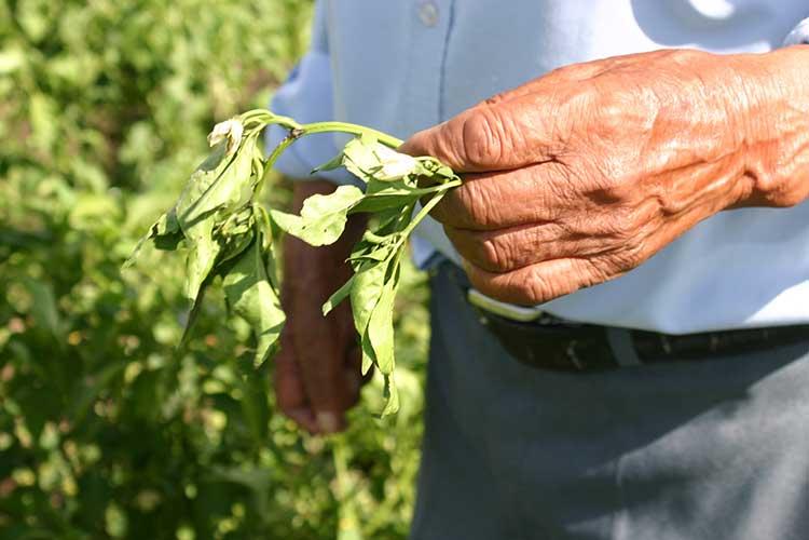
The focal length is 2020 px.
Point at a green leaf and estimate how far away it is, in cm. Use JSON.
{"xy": [203, 206], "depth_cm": 83.0}
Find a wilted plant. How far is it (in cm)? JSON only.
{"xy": [321, 219], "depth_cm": 82.0}
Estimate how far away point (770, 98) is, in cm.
89.9
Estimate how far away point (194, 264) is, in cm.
84.8
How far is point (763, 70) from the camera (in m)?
0.901
